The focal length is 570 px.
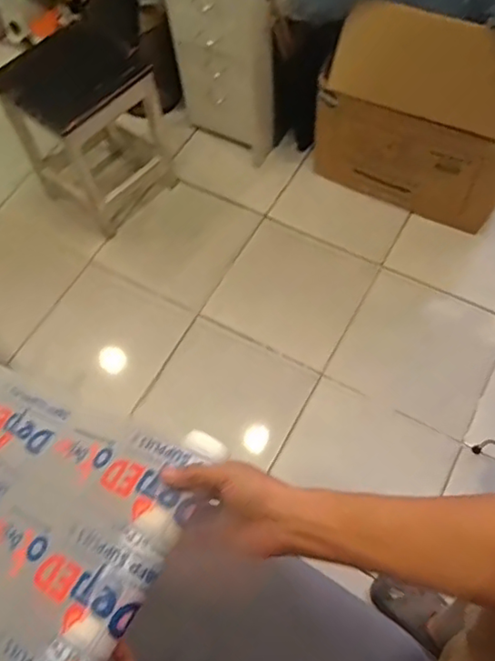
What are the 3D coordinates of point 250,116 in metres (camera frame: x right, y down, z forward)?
(0.008, -0.633, 1.712)

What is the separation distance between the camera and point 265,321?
1.590m

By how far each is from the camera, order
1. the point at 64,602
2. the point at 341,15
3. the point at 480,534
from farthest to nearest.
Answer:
the point at 341,15 → the point at 64,602 → the point at 480,534

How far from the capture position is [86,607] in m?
0.480

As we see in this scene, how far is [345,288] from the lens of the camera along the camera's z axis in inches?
62.18

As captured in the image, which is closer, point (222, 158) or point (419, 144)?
point (419, 144)

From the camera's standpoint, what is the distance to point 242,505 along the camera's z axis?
50.0cm

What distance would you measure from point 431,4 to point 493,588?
124.5 centimetres

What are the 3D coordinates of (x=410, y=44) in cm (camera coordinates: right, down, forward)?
(37.3, -65.4, 132.0)

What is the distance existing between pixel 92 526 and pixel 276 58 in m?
1.395

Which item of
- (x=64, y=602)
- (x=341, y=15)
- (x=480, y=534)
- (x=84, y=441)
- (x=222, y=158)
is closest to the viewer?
(x=480, y=534)

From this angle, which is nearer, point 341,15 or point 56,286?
point 341,15

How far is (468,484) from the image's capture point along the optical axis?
4.546ft

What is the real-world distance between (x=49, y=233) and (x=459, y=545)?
1.558 meters

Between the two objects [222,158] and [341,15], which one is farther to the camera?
[222,158]

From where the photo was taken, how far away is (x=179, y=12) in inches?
60.91

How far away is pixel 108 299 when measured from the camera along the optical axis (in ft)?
5.376

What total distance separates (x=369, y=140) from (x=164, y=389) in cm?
88.7

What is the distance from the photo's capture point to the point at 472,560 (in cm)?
41.8

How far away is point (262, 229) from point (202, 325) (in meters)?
0.337

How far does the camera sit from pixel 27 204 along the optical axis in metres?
1.726

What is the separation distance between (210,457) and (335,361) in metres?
1.032

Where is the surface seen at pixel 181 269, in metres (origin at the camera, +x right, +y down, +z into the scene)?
(-0.189, -0.172, 1.642)
